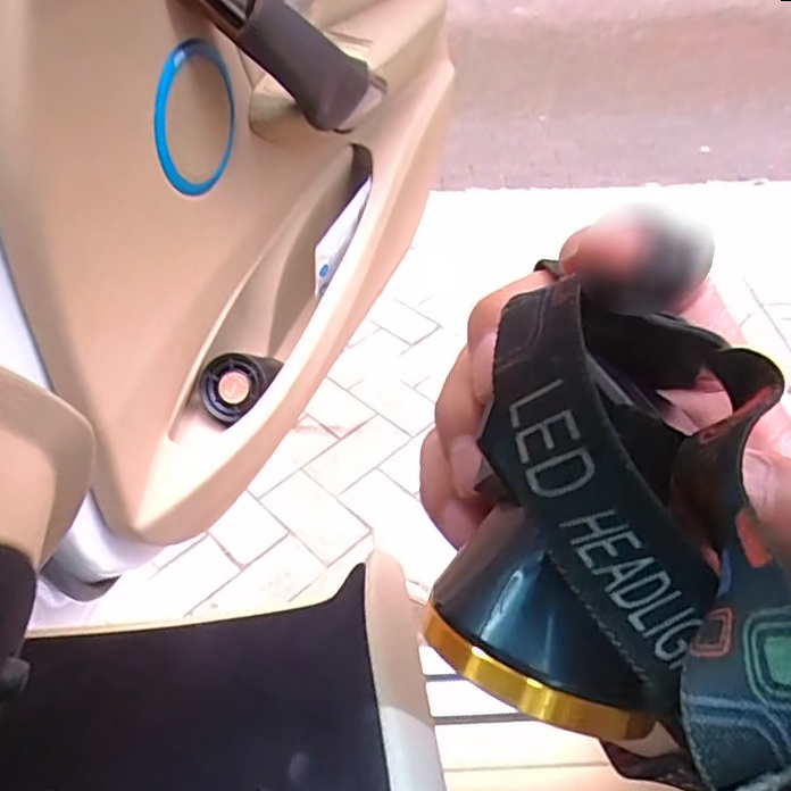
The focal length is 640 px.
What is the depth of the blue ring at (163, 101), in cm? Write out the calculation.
Endpoints: (194, 38), (194, 197)
Real size ≈ 13.1 cm
Apparent size = 197 - 38 = 159 px
Distance from the camera = focal length * real size / apparent size = 640 * 13.1 / 159 = 52.7 cm
